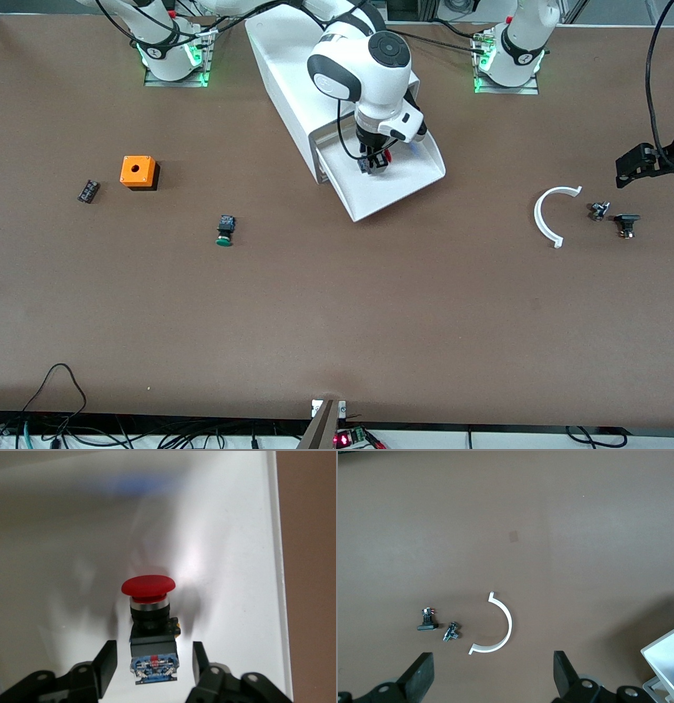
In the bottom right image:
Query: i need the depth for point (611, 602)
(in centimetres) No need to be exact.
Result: Roughly 56 centimetres from the viewpoint.
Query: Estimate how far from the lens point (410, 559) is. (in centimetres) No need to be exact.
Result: It's about 59 centimetres away.
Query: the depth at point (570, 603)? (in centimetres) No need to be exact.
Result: Roughly 57 centimetres from the viewpoint.
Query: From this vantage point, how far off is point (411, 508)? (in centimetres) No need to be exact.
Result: Roughly 57 centimetres from the viewpoint.
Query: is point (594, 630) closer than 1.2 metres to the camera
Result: yes
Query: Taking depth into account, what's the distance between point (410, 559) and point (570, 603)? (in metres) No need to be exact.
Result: Best guess: 0.48 metres.
